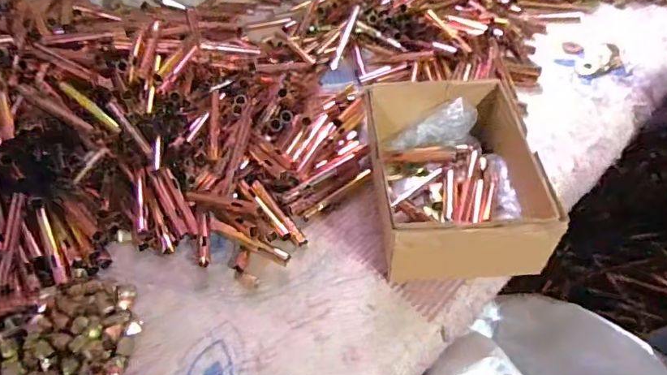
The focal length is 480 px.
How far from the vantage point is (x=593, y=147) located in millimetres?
513

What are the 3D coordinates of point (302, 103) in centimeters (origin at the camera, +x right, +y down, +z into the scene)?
(-3.4, -9.1, 52.3)

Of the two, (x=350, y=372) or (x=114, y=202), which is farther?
(x=114, y=202)

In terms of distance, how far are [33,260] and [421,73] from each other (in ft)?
1.471

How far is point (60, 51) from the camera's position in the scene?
490mm

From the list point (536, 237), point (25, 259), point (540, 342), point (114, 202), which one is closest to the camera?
point (536, 237)

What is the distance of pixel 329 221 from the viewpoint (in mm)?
458

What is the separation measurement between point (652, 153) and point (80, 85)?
0.919 metres

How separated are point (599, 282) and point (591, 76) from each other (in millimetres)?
349

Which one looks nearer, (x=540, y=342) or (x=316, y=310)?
(x=316, y=310)

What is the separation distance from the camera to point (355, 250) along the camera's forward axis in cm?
43.3

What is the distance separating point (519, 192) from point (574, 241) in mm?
457

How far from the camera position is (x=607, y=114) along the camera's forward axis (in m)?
0.539

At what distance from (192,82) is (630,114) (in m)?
0.491

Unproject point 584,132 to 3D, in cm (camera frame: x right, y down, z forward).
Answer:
(26.9, -5.9, 52.3)

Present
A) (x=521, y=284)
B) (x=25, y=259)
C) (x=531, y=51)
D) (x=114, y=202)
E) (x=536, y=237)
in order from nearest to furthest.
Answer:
(x=536, y=237)
(x=25, y=259)
(x=114, y=202)
(x=531, y=51)
(x=521, y=284)

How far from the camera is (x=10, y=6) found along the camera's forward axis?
50.9 cm

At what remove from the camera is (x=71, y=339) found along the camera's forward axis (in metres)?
0.355

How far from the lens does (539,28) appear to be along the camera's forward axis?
648 millimetres

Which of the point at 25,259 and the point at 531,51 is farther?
the point at 531,51

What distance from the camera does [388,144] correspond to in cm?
49.3

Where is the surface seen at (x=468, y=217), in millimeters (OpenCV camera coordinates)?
(115, 26, 417)

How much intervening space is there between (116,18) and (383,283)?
412mm
